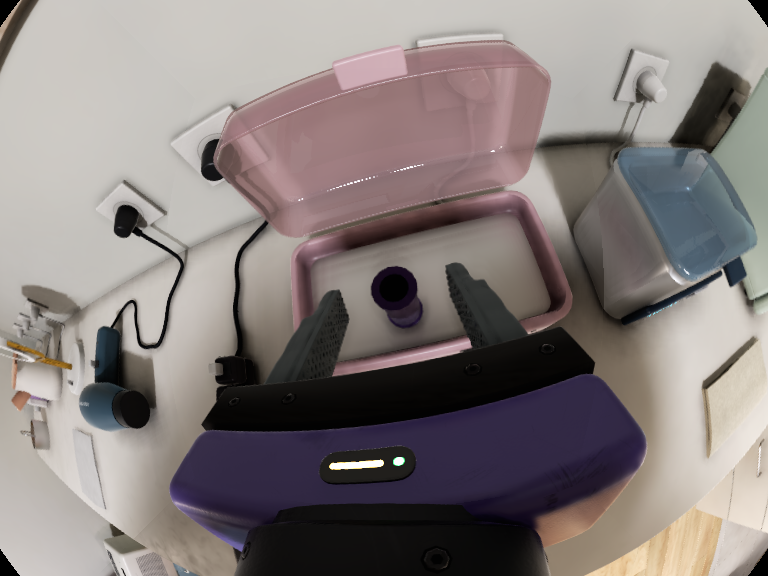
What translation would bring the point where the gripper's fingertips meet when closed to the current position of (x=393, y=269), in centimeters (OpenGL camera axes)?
(-0.1, 1.6, -0.7)

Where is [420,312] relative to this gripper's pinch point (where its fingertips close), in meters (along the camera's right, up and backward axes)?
(0.024, -0.017, -0.052)

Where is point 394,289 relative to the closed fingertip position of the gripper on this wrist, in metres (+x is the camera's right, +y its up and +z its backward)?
(0.001, 0.002, -0.033)

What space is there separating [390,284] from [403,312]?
0.077 feet

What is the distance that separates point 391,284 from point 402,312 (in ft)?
0.078

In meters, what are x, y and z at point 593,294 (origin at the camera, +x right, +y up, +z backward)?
(0.223, -0.007, -0.240)

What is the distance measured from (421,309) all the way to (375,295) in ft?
0.209

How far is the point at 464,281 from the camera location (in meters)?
0.142

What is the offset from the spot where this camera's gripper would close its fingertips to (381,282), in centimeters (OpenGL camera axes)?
(-0.9, 0.7, -0.7)

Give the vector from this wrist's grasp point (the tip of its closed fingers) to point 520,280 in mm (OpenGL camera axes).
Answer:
(116, 10, -47)

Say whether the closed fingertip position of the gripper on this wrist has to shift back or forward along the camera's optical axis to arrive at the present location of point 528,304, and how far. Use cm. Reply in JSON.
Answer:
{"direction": "forward", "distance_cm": 3.8}

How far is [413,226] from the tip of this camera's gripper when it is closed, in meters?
0.102

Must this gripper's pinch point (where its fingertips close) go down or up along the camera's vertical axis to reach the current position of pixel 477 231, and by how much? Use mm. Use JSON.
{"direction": "up", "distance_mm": 58}

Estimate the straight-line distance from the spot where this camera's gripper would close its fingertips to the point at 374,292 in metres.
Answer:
0.015

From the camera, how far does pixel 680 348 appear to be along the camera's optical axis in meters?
0.190

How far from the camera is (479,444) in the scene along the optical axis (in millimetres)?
44

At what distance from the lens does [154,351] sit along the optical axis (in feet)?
1.083

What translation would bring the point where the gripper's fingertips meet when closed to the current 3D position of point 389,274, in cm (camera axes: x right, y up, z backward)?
(-0.4, 1.3, -0.7)

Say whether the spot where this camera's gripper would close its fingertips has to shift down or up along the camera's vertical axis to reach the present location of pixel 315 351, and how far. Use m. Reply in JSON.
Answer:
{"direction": "down", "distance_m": 0.025}

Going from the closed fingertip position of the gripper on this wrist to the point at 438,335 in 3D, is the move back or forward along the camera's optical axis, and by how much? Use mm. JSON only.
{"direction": "forward", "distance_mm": 46}
